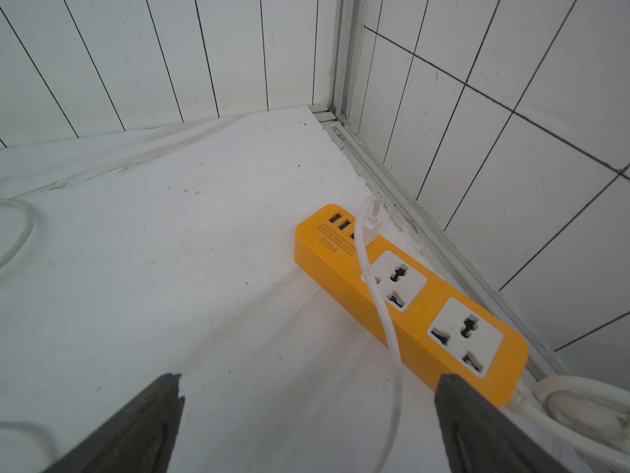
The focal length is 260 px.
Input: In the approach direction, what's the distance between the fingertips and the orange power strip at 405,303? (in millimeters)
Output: 70 mm
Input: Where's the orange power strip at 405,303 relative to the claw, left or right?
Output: right
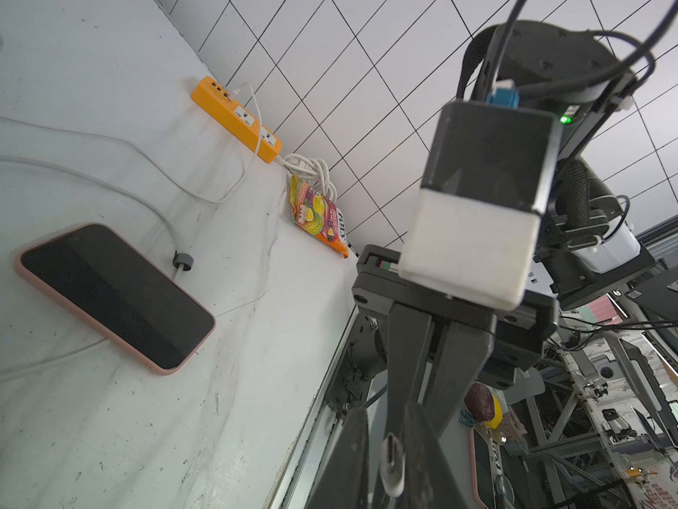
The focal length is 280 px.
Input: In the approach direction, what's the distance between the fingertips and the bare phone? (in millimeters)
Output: 158 mm
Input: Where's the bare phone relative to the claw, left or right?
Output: left
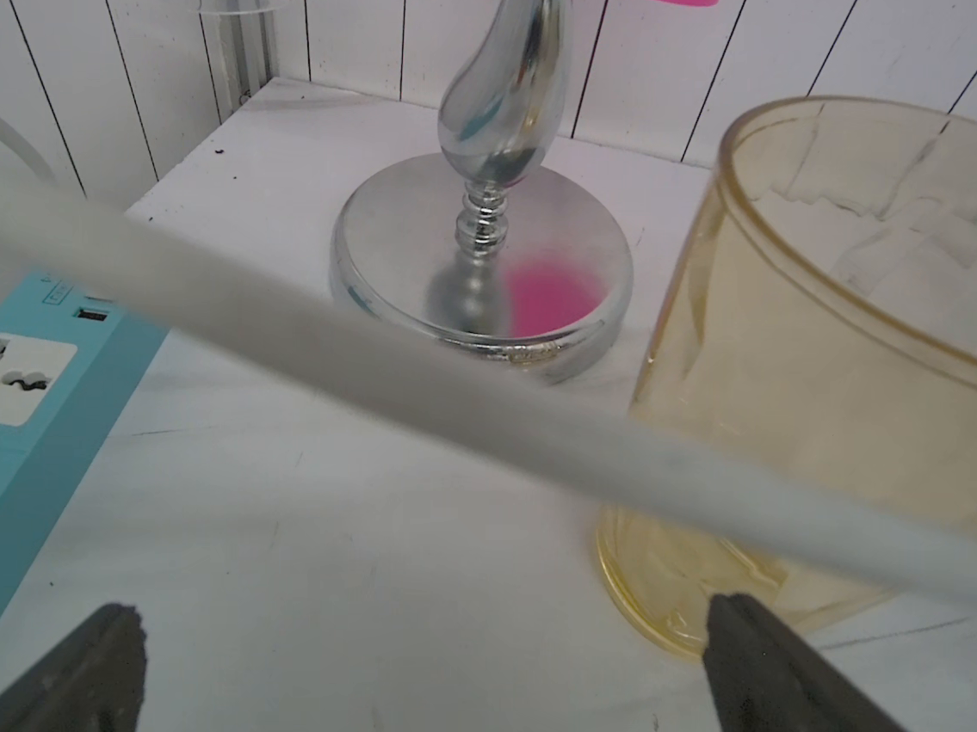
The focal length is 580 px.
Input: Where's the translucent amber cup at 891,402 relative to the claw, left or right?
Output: right
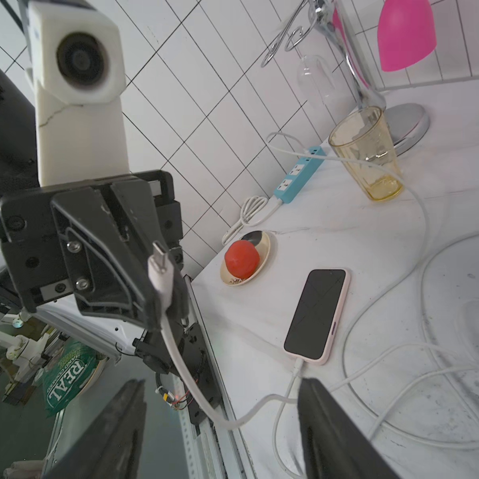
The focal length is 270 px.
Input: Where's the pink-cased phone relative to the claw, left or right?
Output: right
